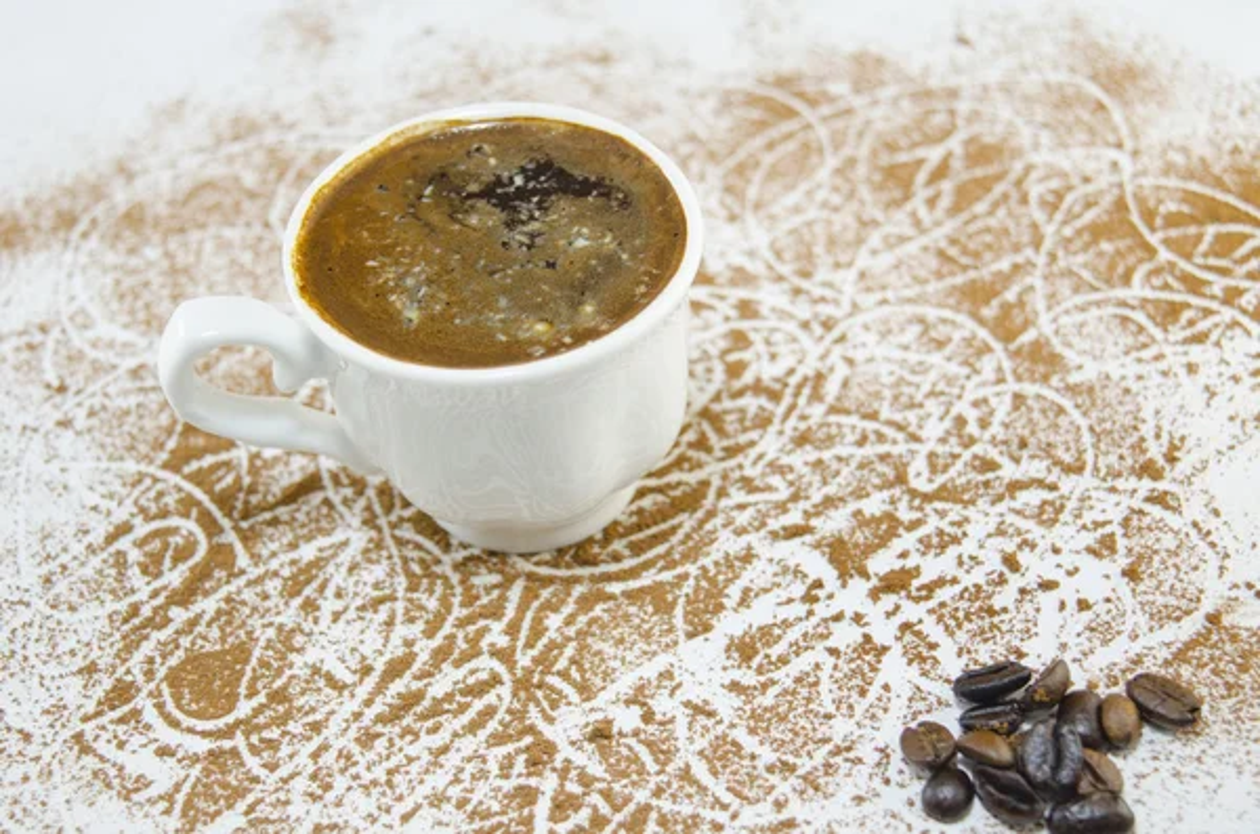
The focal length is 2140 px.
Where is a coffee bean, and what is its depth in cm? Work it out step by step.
Pixel: (1164, 700)
Opposite edges: (1128, 683), (1198, 717)
Apparent span = sqrt((1198 - 1128)^2 + (717 - 683)^2) = 78 px
Actual span: about 1.1 cm
Depth = focal length * actual span / apparent span = 2140 * 1.1 / 78 = 30.2 cm
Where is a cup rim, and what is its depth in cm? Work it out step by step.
Pixel: (530, 366)
Opposite edges: (286, 278), (702, 236)
Apparent span = sqrt((702 - 286)^2 + (278 - 236)^2) = 418 px
Actual span: about 6.1 cm
Depth = focal length * actual span / apparent span = 2140 * 6.1 / 418 = 31.2 cm
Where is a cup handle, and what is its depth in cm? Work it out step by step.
Pixel: (253, 410)
Opposite edges: (171, 320), (376, 469)
Apparent span = sqrt((376 - 171)^2 + (469 - 320)^2) = 253 px
Actual span: about 3.9 cm
Depth = focal length * actual span / apparent span = 2140 * 3.9 / 253 = 33.0 cm
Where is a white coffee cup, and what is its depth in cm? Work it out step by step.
Pixel: (460, 414)
Opposite edges: (158, 368), (683, 410)
Apparent span = sqrt((683 - 158)^2 + (410 - 368)^2) = 527 px
Actual span: about 8.0 cm
Depth = focal length * actual span / apparent span = 2140 * 8.0 / 527 = 32.5 cm
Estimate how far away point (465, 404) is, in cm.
31.2
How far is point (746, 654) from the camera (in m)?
0.332
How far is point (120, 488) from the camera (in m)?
0.365
